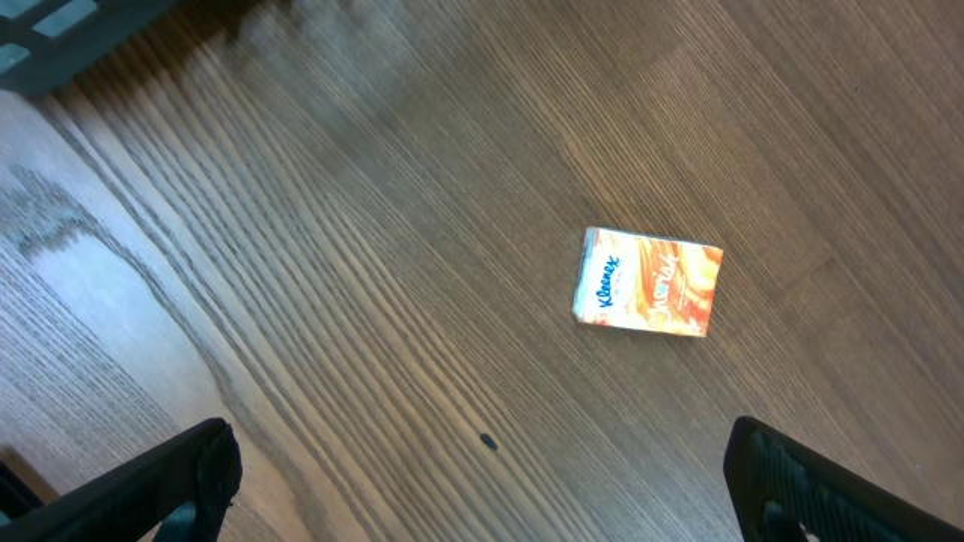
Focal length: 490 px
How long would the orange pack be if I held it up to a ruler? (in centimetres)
7.4 centimetres

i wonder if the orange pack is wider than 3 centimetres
Yes

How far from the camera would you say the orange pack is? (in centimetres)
26.6 centimetres

